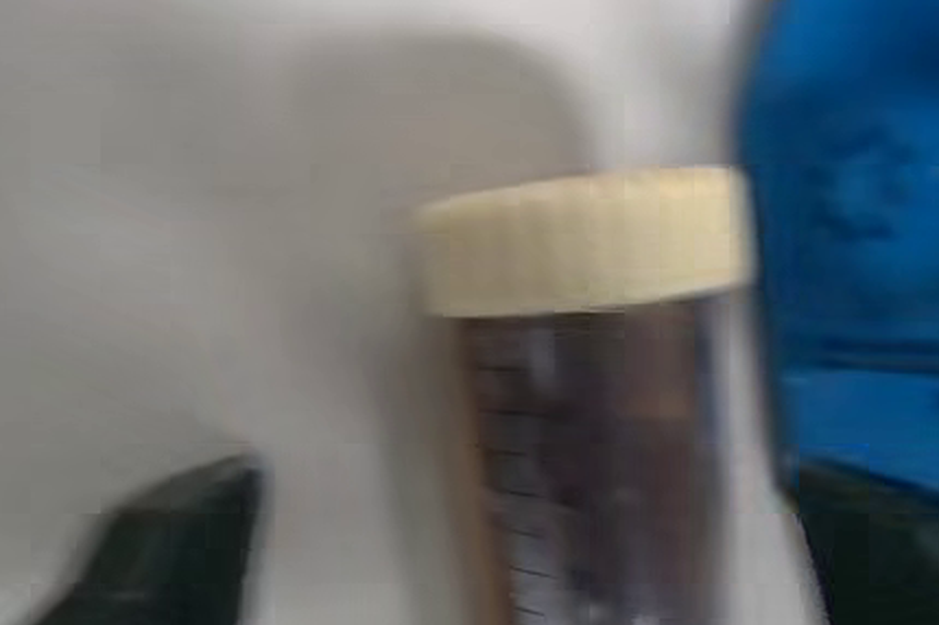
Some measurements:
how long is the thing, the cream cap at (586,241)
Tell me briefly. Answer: around 3.6cm
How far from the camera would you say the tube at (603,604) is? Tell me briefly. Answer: 9.5cm or so.
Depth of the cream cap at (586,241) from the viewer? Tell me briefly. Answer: 8.5cm from the camera.
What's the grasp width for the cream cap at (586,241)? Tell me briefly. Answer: That'd be about 1.3cm.
